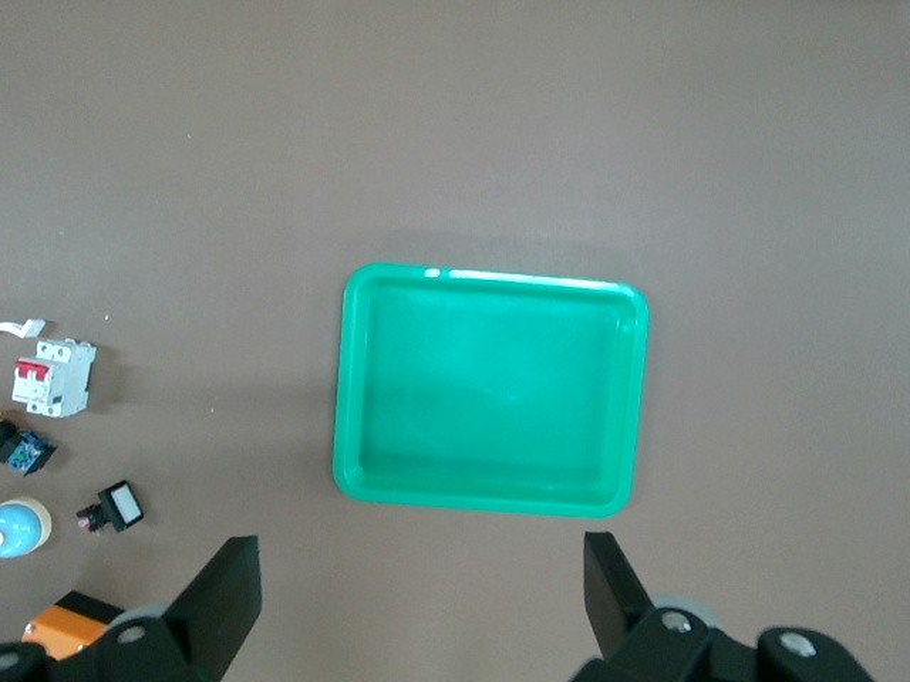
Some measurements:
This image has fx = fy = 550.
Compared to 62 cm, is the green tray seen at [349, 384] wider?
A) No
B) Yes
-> A
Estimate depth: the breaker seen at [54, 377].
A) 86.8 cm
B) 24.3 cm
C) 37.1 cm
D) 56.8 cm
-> D
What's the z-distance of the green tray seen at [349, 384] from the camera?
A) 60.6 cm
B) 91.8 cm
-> A
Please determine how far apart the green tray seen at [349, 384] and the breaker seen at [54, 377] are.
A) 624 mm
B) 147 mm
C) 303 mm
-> C
